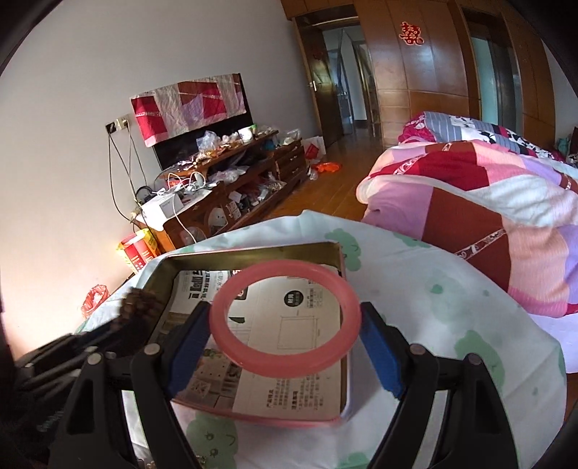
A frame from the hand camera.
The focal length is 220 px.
### Where along the depth axis is the spot at (407, 279), counting from the camera, in centimeters?
18.6 centimeters

### What's the depth of the spot at (238, 174) in this frame, in centimeters?
133.0 centimeters

### From this vantage point, how far off is the spot at (422, 343), in centimeters?
13.6 centimeters

### checking depth order, the spot at (428, 232) or the spot at (391, 176) nearer the camera?
the spot at (428, 232)

### What's the distance to the spot at (309, 135) from the camera position, in centimeters?
261.0 centimeters

### Give the depth of the spot at (93, 210) relative to the camera. (Unit: centimeters)
97.3 centimeters

